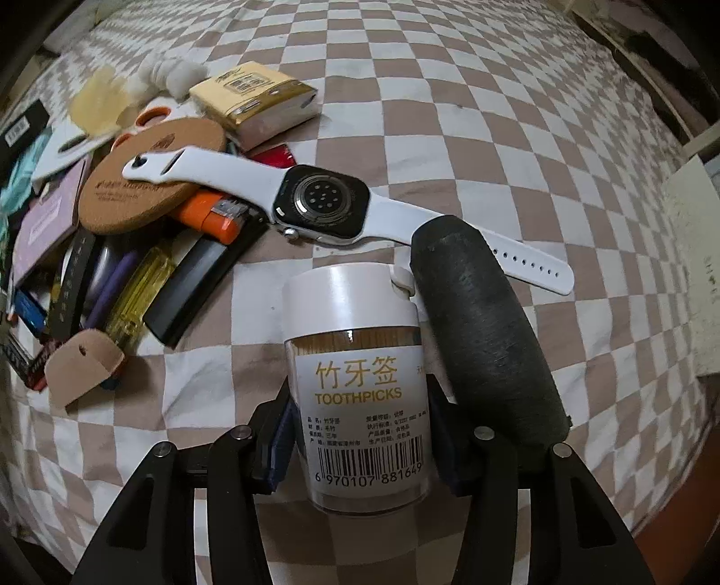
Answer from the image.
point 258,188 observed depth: 12 cm
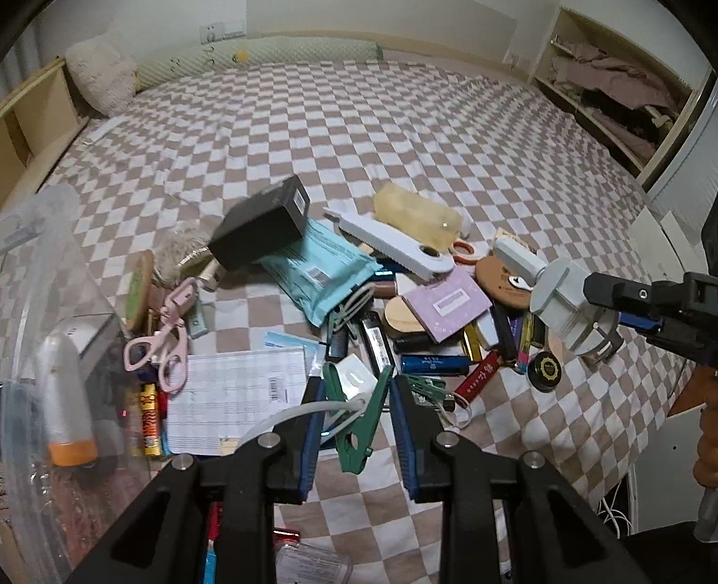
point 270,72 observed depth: 68 cm
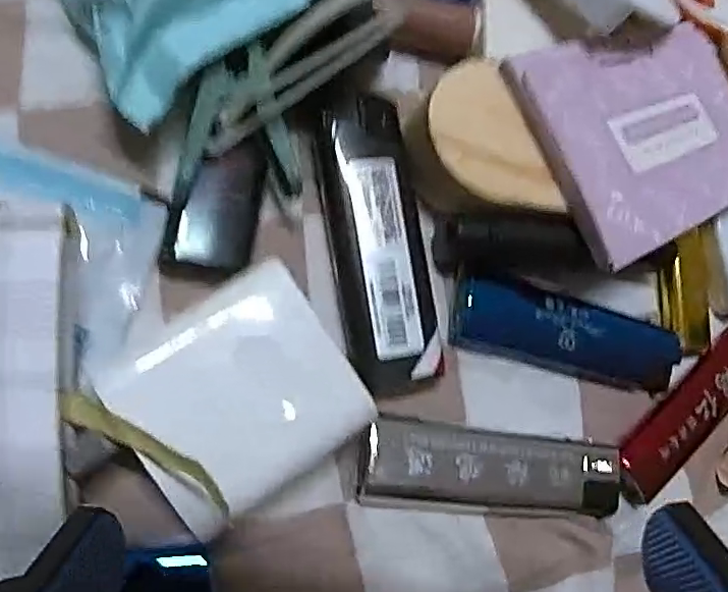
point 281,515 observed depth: 15 cm
